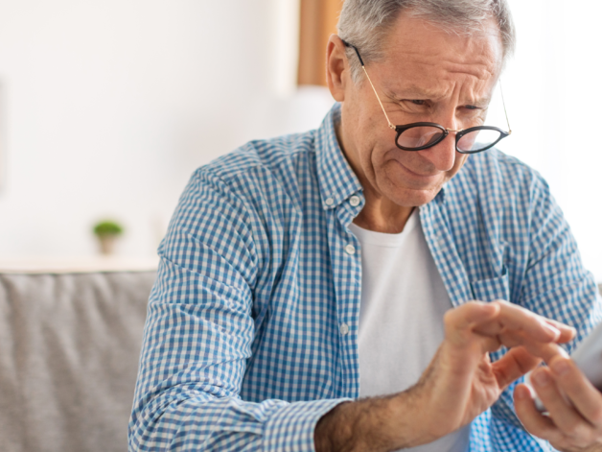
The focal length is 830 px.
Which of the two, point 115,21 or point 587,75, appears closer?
point 587,75

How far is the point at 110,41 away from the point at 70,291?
2510mm

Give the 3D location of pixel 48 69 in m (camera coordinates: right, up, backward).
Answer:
(-1.09, 0.67, -3.66)

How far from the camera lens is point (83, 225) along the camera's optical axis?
3726 mm

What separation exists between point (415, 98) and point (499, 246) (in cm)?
30

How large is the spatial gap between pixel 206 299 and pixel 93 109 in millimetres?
2891

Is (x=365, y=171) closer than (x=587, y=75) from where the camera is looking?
Yes

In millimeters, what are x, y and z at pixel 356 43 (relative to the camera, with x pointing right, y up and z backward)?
(80, 261, -1193)

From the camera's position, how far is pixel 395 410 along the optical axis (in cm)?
86

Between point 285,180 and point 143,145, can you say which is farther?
point 143,145

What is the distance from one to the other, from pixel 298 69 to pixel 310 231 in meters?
2.72

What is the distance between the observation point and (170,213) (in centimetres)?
390

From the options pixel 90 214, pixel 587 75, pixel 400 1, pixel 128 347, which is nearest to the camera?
pixel 400 1

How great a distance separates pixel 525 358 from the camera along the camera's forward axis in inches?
36.4

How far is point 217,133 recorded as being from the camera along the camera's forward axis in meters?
4.06

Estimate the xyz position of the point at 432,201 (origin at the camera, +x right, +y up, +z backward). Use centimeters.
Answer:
(21, 4, -129)

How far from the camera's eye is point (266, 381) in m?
1.16

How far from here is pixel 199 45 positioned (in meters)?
4.03

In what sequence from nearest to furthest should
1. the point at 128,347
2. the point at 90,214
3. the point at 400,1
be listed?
1. the point at 400,1
2. the point at 128,347
3. the point at 90,214

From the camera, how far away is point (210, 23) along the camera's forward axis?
406 cm

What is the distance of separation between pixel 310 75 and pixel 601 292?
7.73ft

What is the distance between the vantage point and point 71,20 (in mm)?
3720

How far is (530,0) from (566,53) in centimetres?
24
